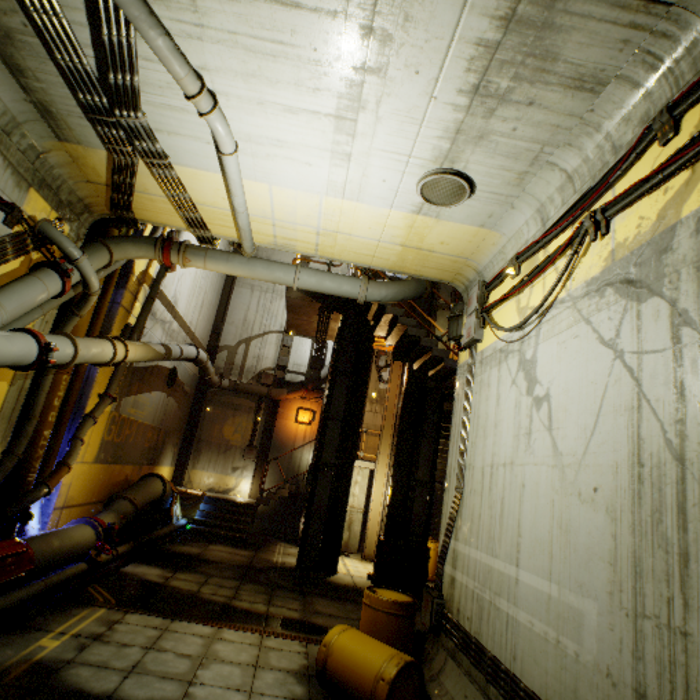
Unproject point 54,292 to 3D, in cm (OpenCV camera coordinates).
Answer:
(-496, -96, 721)

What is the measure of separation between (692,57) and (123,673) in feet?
29.2

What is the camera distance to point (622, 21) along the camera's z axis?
4.20 meters

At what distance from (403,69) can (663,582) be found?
214 inches

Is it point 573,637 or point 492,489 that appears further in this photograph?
point 492,489

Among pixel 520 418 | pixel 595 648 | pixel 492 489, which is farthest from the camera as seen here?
pixel 492 489

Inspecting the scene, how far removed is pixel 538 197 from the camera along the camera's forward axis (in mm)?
6536

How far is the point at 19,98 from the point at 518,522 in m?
9.08

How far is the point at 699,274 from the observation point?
3658 millimetres

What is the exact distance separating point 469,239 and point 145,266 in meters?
8.99

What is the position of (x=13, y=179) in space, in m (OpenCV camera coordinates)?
(-5.34, -2.69, 6.80)

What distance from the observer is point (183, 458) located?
63.4ft

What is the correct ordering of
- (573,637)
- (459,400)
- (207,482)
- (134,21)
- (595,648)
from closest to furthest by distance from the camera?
(595,648) < (573,637) < (134,21) < (459,400) < (207,482)

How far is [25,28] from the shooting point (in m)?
5.17

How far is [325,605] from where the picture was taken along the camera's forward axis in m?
9.70

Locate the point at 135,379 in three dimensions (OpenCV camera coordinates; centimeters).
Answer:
(-647, 90, 1303)

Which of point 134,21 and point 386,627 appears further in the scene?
point 386,627

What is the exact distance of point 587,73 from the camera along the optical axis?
4723mm

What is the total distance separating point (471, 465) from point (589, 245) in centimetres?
390

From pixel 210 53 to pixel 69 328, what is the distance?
19.9 ft

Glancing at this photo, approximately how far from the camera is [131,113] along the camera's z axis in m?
6.05

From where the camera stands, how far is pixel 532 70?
15.7ft

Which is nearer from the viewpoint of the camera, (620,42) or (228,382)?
(620,42)
